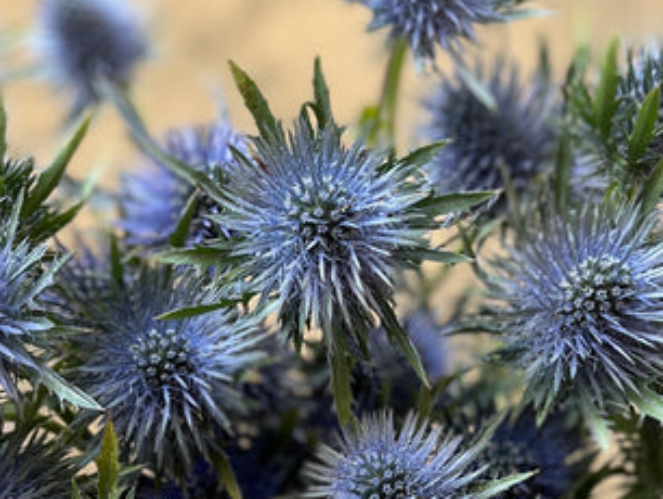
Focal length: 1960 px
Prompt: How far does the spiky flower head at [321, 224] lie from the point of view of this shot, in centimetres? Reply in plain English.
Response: It's about 37.6 centimeters away.

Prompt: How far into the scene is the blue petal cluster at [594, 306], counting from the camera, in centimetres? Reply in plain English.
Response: Its depth is about 38.7 centimeters.

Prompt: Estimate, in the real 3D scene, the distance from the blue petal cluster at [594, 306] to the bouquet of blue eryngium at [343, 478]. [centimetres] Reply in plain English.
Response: That's roughly 6.0 centimeters.

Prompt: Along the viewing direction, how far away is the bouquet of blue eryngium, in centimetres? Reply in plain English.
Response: About 39.1 centimeters.

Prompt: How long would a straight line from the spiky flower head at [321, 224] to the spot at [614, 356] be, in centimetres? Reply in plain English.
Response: That's roughly 6.6 centimeters.

